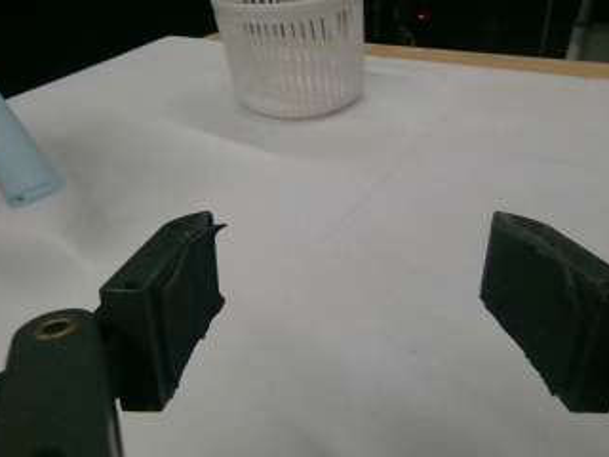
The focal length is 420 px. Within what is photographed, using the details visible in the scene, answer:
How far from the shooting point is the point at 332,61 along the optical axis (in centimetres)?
33.2

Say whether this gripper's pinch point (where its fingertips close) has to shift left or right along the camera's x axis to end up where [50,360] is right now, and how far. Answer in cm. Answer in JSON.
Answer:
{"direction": "left", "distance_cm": 4.8}

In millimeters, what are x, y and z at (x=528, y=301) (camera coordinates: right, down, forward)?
(45, 15, 82)

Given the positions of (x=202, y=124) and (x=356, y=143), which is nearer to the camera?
(x=356, y=143)

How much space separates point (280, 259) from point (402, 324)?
7.6cm

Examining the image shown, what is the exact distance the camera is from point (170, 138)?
368 millimetres

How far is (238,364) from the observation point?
181mm

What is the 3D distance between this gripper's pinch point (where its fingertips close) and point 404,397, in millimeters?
81

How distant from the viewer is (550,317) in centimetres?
7.5

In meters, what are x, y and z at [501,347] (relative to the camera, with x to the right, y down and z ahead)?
(0.082, 0.050, 0.169)

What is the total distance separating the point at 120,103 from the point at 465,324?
42.2 centimetres

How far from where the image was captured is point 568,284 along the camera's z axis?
71 mm

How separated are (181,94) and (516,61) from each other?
0.363 meters

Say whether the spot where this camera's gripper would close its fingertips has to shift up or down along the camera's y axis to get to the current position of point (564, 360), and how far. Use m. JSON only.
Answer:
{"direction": "down", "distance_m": 0.017}

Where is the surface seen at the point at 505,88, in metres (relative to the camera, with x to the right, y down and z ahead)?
(0.175, -0.122, 0.352)

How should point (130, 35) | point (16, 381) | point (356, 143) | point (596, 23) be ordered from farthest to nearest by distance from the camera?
point (596, 23) → point (130, 35) → point (356, 143) → point (16, 381)

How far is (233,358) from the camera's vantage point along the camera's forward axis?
18.4 centimetres

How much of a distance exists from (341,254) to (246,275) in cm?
5.2

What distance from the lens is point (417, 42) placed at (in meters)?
1.779

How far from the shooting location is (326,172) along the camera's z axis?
0.289 meters

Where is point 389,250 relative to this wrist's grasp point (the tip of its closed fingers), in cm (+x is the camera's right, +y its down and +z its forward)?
(3.3, 0.5, 10.9)

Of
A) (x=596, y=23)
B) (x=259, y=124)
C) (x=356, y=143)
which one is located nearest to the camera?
(x=356, y=143)

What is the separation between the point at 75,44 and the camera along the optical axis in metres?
0.725

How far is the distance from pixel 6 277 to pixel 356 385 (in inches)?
8.59

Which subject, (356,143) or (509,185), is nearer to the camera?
(509,185)

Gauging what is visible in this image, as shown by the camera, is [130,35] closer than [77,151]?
No
